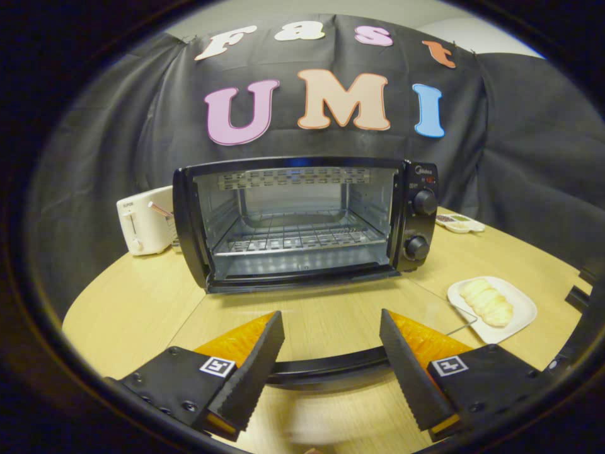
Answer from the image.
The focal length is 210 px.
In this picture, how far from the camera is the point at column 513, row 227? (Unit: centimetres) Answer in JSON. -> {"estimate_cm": 58.0}
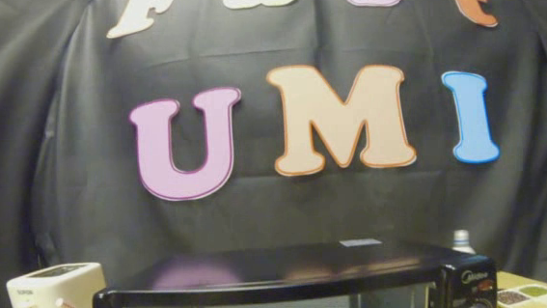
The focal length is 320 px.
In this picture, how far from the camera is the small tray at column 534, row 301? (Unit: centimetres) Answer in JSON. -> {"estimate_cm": 38.6}
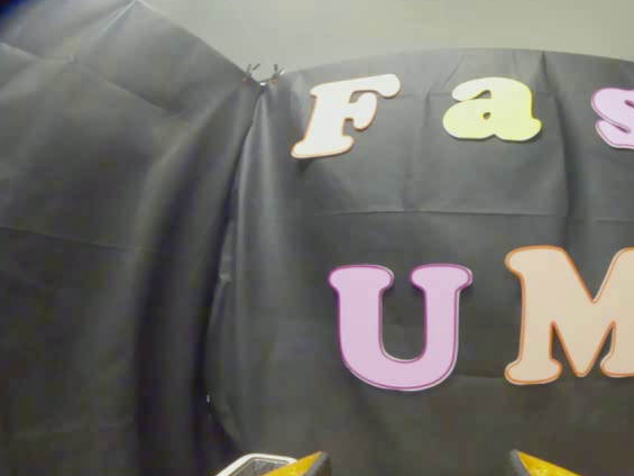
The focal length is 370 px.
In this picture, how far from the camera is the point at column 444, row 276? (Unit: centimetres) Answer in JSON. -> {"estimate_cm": 73.5}
